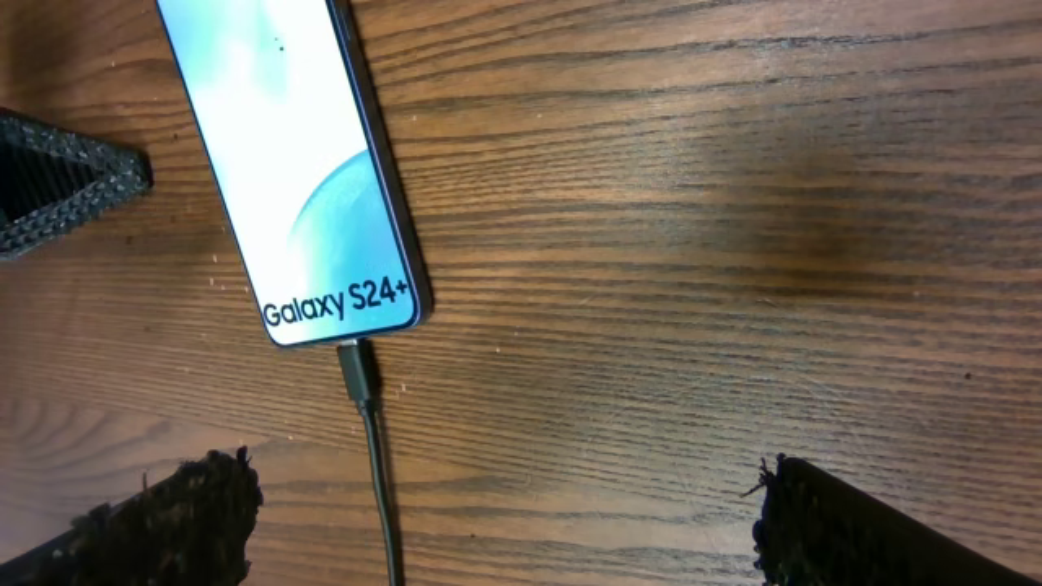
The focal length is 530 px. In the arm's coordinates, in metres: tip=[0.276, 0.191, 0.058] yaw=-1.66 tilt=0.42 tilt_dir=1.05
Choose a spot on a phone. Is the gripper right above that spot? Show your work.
Phone: at (269, 57)
Spot straight below the gripper: (605, 355)
Gap right in the image: about -0.109 m
Gap up in the image: about 0.087 m
Image right, in the arm's axes = (cos(yaw), sin(yaw)) = (cos(-1.66), sin(-1.66)) = (-0.089, -0.996)
Image up, in the arm's axes = (-sin(yaw), cos(yaw)) = (0.996, -0.089)
Move = gap right * image right + gap up * image up = -0.109 * (-0.089, -0.996) + 0.087 * (0.996, -0.089) = (0.096, 0.101) m
Target = tip + move = (0.276, 0.191) + (0.096, 0.101) = (0.372, 0.292) m
Distance to move = sqrt(0.096^2 + 0.101^2) = 0.139 m
Lined up (within 0.02 m)? 0.139 >= 0.02, so no
